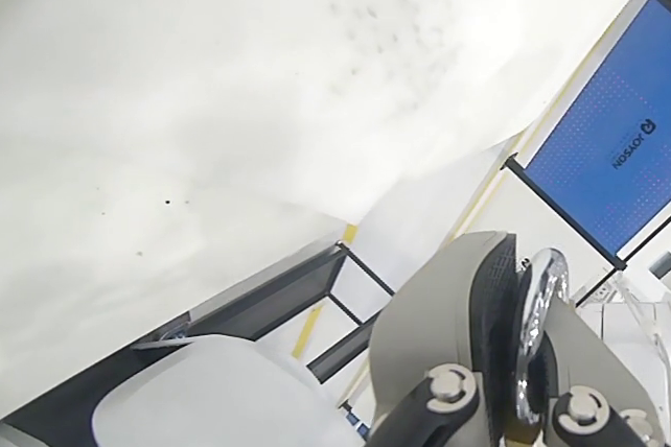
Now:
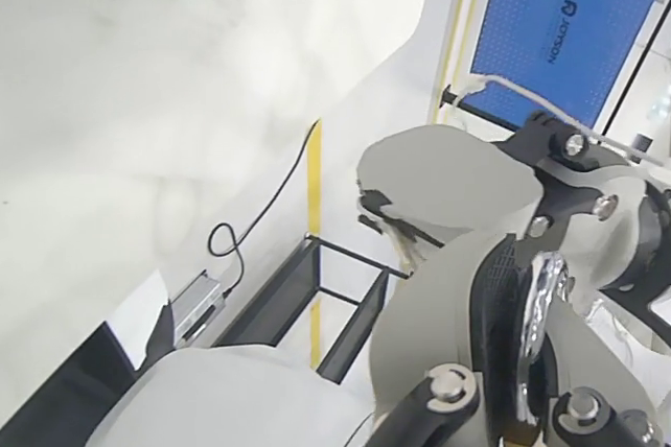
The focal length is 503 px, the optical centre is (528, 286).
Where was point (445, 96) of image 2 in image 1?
[509, 162]
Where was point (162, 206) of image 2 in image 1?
[289, 228]
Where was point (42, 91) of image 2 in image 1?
[266, 131]
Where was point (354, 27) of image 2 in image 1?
[491, 119]
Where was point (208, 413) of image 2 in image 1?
[226, 407]
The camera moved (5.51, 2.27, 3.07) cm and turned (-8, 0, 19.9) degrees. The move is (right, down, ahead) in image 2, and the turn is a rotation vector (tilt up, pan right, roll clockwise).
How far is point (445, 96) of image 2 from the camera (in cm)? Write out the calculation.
Match in image 1: (509, 162)
Lens distortion: small
Without the rotation = (509, 162) rotated by (8, 0, -19.9) degrees = (453, 101)
Parallax in x = 453 - 445 = 8 px, too small to triangulate
Depth by eye ≈ 360.1 cm
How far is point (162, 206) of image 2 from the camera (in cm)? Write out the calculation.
Match in image 1: (289, 228)
Lens distortion: too large to triangulate
Depth by eye ≈ 31.2 cm
